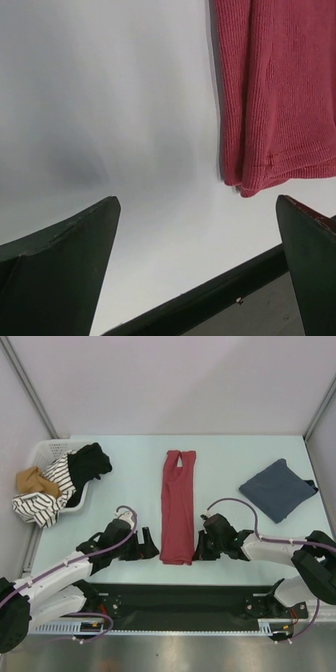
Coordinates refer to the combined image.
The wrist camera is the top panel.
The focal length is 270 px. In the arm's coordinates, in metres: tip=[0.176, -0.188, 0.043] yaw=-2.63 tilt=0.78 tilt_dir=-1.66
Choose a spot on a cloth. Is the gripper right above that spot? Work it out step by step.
Cloth: at (288, 91)
Spot straight below the gripper: (166, 182)
Offset right in the image ≈ 0.093 m
Offset up in the image ≈ 0.059 m
Image right, in the arm's axes = (cos(yaw), sin(yaw)) = (cos(-2.63), sin(-2.63)) = (-0.872, -0.490)
Image up, in the arm's axes = (-sin(yaw), cos(yaw)) = (0.490, -0.872)
Move = offset right × image right + offset up × image up = 0.093 × (-0.872, -0.490) + 0.059 × (0.490, -0.872) = (-0.052, -0.097) m
New position = tip + move = (0.176, -0.188) + (-0.052, -0.097) = (0.124, -0.285) m
Distance to move = √((-0.052)² + (-0.097)²) = 0.110 m
Lined up (within 0.02 m)? 0.110 ≥ 0.02, so no
